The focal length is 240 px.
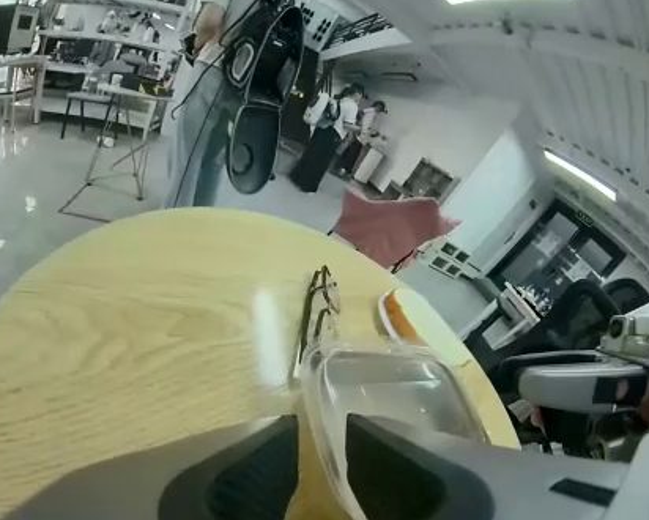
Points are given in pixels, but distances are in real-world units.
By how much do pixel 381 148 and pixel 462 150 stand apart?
1.68 meters

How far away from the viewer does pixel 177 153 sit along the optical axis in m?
1.00

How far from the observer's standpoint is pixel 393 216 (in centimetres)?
148.6

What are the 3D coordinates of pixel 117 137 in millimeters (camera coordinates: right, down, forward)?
(-2104, -1354, 1915)

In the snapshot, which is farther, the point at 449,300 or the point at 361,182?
the point at 361,182

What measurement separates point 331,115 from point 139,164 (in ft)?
6.69

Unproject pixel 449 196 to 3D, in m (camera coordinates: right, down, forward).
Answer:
(1.835, -0.980, 3.318)

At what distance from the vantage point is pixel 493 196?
3.46m

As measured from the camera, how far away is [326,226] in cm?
259.1

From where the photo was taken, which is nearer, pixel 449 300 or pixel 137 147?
pixel 137 147

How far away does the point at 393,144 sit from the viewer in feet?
14.45

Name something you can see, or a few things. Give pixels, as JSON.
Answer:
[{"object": "thin clear wall", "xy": [393, 388]}]

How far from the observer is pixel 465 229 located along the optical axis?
3.76 metres

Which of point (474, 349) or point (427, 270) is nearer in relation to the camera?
point (474, 349)

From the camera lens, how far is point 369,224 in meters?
1.60

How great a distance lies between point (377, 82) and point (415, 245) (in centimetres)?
532.7

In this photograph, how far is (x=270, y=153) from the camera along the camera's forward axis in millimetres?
1178

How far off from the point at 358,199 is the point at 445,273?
2923mm
